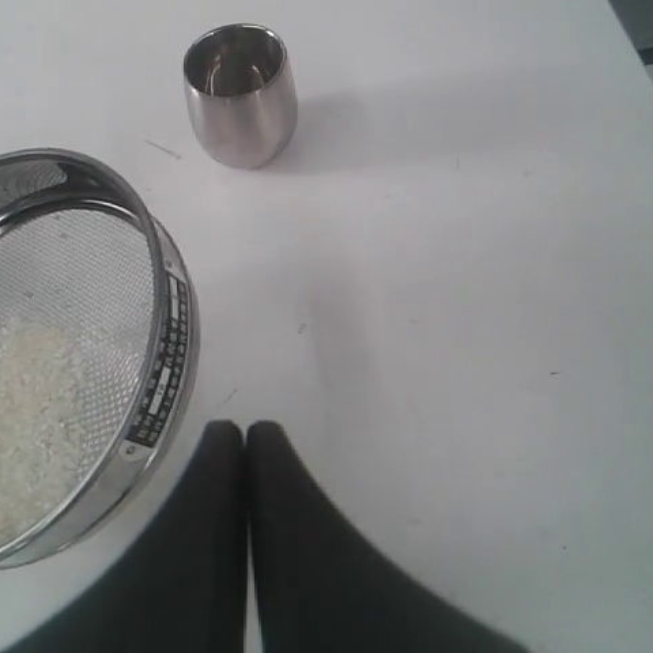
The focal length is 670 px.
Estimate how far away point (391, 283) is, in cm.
41.8
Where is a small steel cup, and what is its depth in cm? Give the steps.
Position in the image: (234, 119)
Edge pixels: (229, 26), (252, 167)
Span in pixels = sqrt((252 - 229)^2 + (167 - 26)^2) = 143 px
True span ≈ 9.3 cm
Distance from the camera = focal length * true span / span in pixels = 670 * 9.3 / 143 = 43.6 cm
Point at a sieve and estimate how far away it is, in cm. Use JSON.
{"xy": [59, 250], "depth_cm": 32.1}
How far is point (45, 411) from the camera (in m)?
0.29
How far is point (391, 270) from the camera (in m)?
0.42
